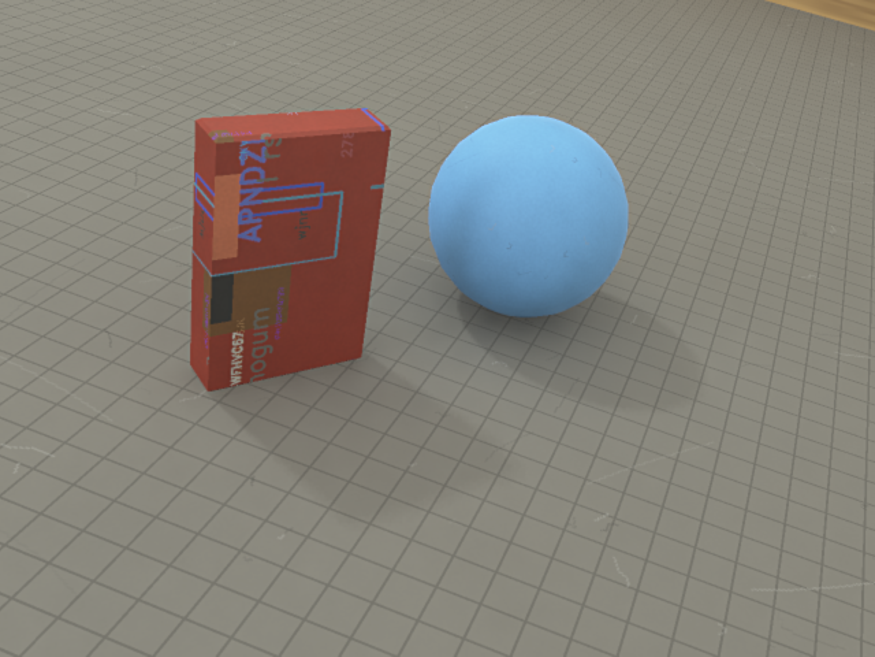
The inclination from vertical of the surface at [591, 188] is 40°.
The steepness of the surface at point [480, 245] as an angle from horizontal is 89°.
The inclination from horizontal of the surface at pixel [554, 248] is 77°.
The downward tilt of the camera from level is 33°.
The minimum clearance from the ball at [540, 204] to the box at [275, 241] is 2.8 cm.
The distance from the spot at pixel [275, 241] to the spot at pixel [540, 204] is 6.9 cm.
